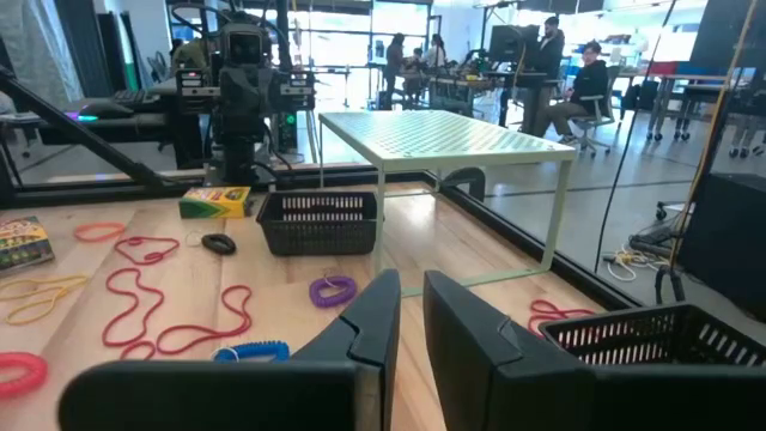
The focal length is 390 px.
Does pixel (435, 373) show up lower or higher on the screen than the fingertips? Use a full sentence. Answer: Pixel (435, 373) is lower in the image.
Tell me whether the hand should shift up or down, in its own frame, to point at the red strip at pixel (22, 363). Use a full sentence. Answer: In gripper coordinates, pointing straight at the red strip at pixel (22, 363) requires the gripper to move down.
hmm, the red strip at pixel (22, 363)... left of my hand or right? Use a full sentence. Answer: Aligning the TCP with the red strip at pixel (22, 363) requires a shift to the left.
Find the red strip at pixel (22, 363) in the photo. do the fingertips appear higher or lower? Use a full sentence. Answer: In the photo, the fingertips appear higher than the red strip at pixel (22, 363).
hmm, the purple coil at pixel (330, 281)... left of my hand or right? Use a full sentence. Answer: Aligning the TCP with the purple coil at pixel (330, 281) requires a shift to the left.
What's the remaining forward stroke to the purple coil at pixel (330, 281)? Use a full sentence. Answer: Looking down the gripper's axis, the fingertips are behind the purple coil at pixel (330, 281) by 11.3 inches.
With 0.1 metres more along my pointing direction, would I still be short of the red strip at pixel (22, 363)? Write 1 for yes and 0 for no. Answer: 1
